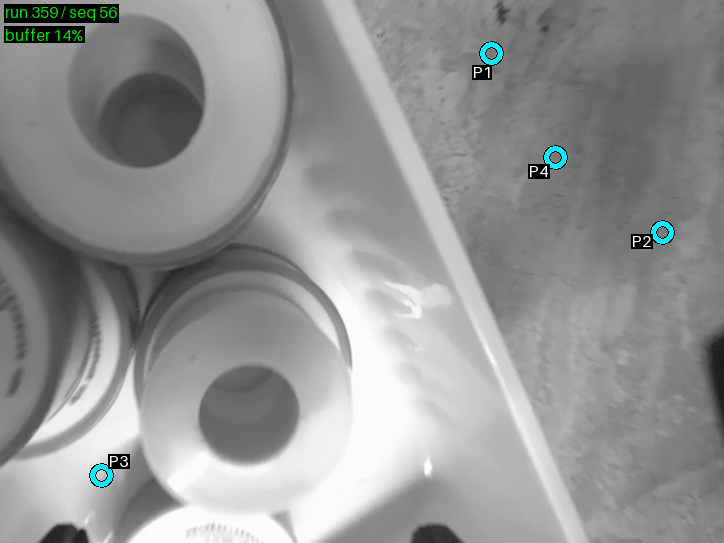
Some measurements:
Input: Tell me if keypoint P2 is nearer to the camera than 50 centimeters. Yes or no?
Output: Yes.
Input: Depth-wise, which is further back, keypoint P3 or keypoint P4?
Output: Keypoint P4 is further.
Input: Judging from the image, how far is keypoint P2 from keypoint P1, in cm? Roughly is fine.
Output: Best guess: 10 centimeters.
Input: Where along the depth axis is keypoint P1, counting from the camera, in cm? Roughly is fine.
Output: Estimated at 18 centimeters.
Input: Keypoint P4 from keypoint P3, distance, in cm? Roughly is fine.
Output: About 21 centimeters.
